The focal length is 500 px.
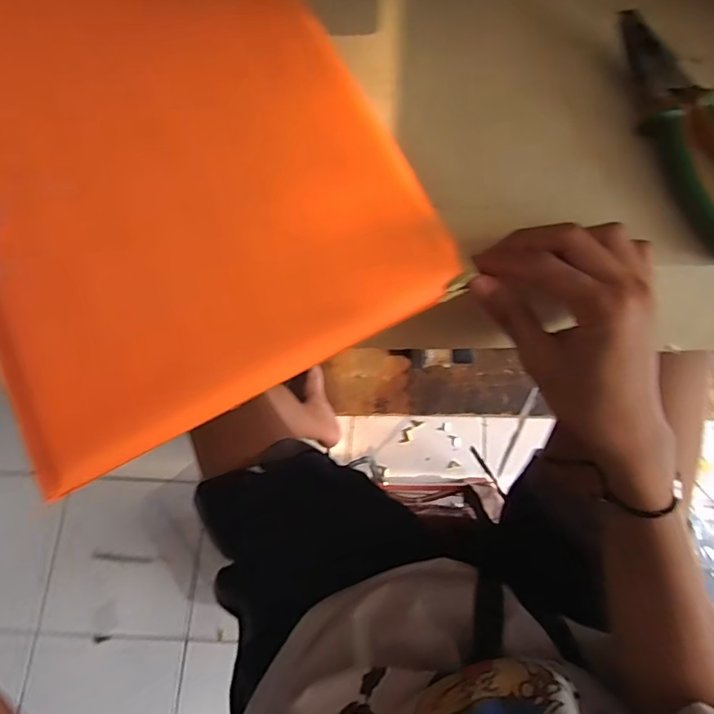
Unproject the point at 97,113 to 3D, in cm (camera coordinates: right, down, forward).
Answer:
(-15.6, -14.9, 31.0)

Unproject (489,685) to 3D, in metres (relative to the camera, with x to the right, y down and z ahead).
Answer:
(0.088, 0.211, 0.334)

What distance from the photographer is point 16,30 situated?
320mm

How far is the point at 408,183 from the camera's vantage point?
283 millimetres

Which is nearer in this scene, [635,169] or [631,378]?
[631,378]

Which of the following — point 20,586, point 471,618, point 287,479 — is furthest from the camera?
point 20,586

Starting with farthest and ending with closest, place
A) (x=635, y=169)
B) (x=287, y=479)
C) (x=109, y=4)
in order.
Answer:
(x=287, y=479), (x=109, y=4), (x=635, y=169)

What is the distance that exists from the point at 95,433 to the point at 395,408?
91.0cm

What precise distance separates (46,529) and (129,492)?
17.6 cm

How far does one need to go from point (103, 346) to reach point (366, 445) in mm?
906

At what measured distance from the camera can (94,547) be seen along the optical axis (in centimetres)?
111.5

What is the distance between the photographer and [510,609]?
1.369 ft

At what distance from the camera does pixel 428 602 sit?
41.9cm

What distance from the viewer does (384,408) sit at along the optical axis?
114.9cm

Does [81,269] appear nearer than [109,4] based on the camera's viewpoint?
Yes

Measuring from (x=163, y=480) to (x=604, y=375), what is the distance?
1.04 meters

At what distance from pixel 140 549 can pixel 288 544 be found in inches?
28.11

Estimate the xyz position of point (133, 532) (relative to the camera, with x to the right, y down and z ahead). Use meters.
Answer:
(-0.456, 0.358, 1.113)

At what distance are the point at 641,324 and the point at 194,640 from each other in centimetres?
112.3

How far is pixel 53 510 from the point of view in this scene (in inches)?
43.95

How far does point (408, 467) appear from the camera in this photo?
1.12m

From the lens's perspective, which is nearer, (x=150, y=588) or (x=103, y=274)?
(x=103, y=274)

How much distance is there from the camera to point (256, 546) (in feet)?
1.73
